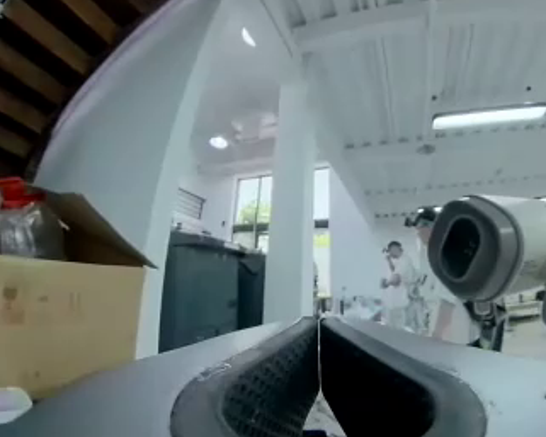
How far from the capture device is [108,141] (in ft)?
4.102

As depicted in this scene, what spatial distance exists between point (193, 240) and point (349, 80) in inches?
78.95

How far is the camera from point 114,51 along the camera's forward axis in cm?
135.5

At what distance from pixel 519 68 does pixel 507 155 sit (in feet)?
6.184

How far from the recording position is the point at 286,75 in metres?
1.824

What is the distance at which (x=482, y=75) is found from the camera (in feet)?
5.574

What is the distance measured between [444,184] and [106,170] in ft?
16.025

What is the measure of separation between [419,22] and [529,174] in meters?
4.134

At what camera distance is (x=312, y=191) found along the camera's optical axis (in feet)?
5.787

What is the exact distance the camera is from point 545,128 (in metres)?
2.142

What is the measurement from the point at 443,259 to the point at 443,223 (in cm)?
2.4

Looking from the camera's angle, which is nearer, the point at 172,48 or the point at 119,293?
the point at 119,293

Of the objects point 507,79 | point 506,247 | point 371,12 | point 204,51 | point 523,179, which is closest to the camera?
point 506,247

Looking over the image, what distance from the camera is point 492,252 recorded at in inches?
4.43

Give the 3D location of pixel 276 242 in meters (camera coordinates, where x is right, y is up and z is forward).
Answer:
(0.020, -0.149, 1.613)

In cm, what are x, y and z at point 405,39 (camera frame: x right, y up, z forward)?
(102.4, 142.8, 159.1)

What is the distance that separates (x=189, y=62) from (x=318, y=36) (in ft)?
3.250

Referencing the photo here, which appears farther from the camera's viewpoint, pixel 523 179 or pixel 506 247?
pixel 523 179

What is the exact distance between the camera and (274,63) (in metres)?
1.723

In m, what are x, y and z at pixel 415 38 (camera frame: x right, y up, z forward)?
(1.097, 1.431, 1.548)

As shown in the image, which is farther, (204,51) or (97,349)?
(204,51)

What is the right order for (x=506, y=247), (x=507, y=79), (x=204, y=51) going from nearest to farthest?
(x=506, y=247) → (x=204, y=51) → (x=507, y=79)

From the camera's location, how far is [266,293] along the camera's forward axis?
1.555 m
